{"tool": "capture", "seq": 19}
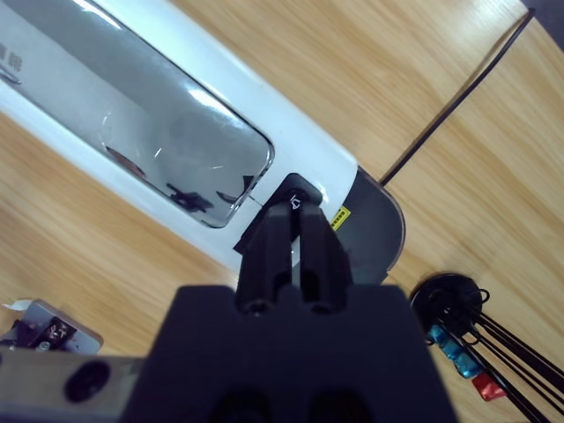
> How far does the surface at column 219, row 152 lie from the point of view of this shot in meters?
~0.116 m
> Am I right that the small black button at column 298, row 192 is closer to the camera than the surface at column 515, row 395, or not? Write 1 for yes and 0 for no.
1
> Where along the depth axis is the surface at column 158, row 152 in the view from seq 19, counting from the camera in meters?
~0.116 m
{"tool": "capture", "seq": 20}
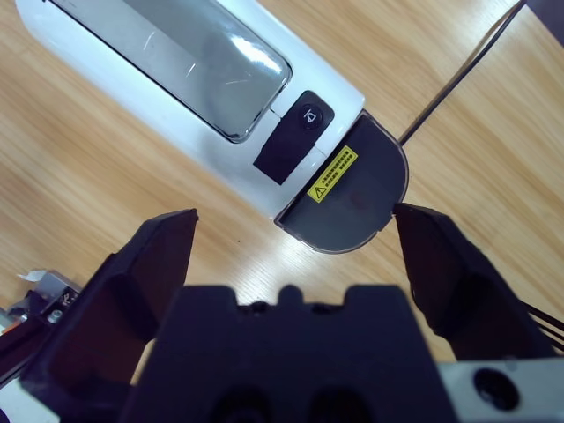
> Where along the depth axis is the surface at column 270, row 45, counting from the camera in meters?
~0.134 m
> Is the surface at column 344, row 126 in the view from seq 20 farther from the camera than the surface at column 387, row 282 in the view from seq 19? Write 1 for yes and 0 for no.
0
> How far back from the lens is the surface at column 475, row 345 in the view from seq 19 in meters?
~0.371 m
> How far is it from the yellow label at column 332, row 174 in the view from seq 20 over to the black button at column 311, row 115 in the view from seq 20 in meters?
~0.065 m
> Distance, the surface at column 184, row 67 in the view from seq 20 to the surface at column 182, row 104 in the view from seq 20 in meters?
~0.018 m
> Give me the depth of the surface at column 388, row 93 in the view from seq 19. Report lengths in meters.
~0.320 m
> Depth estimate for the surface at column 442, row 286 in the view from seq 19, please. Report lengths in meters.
~0.372 m
